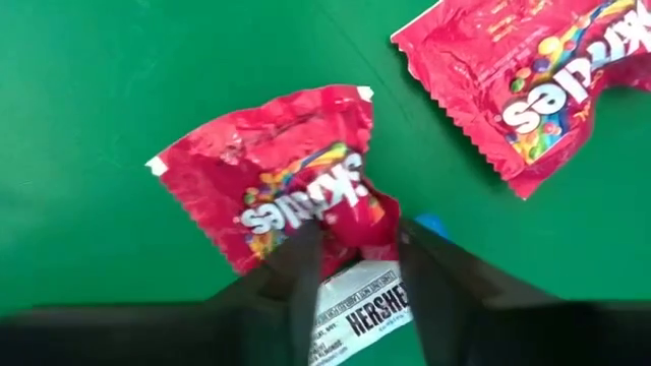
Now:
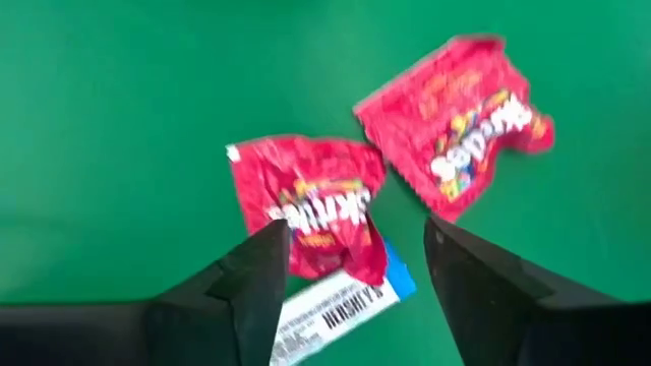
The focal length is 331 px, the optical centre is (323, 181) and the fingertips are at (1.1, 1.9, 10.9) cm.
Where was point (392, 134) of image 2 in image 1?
[446, 70]
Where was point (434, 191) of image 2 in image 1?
[506, 150]
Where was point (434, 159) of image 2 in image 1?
[509, 103]
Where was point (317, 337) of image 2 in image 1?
[340, 346]
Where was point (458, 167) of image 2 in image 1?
[544, 113]
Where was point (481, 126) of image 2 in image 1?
[588, 49]
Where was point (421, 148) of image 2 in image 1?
[489, 89]
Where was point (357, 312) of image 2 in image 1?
[393, 313]
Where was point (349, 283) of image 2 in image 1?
[380, 274]
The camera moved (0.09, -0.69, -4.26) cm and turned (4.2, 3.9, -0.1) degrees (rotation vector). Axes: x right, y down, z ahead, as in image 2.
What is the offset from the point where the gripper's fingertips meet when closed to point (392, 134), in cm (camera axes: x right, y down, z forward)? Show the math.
In image 1: (446, 70)
Lens distortion: small
Without the rotation = (446, 70) rotated by (-4.2, -3.9, 0.1) degrees = (419, 99)
Disparity in y = 99 − 134 = -35 px
Pixels from centre = 99 − 181 = -82 px
Depth = (focal length × move down − pixels from centre × move ahead) / disparity = (331 × (-0.69) − (-82) × (-4.26)) / (-35) = (-228.39 − 349.32) / (-35) = -577.71 / (-35) = 16.5 cm
Right of the camera = (x − centre x) × depth / focal length = (392 − 323) × 16.5 / 331 = 3.4 cm
Down from the camera = (y − centre y) × depth / focal length = (134 − 181) × 16.5 / 331 = -2.3 cm
From the fingertips = (right, down, depth) − fingertips = (3.4, -2.3, 16.5) − (1.1, 1.9, 10.9) = (2.3, -4.2, 5.6) cm
If I closed now, would that point be between the fingertips? no
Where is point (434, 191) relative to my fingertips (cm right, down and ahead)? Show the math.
In image 1: (506, 150)
Lens distortion: small
Without the rotation = (506, 150) rotated by (-4.2, -3.9, 0.1) degrees = (477, 175)
Disparity in x = 477 − 434 = 43 px
Pixels from centre = 477 − 323 = 154 px
Depth = (focal length × move right − pixels from centre × move ahead) / disparity = (331 × 0.09 − 154 × (-4.26)) / 43 = (29.79 − (-656.04)) / 43 = 685.83 / 43 = 15.9 cm
Right of the camera = (x − centre x) × depth / focal length = (434 − 323) × 15.9 / 331 = 5.3 cm
Down from the camera = (y − centre y) × depth / focal length = (191 − 181) × 15.9 / 331 = 0.5 cm
From the fingertips = (right, down, depth) − fingertips = (5.3, 0.5, 15.9) − (1.1, 1.9, 10.9) = (4.2, -1.4, 5.0) cm
If I closed now, would that point be between the fingertips? no
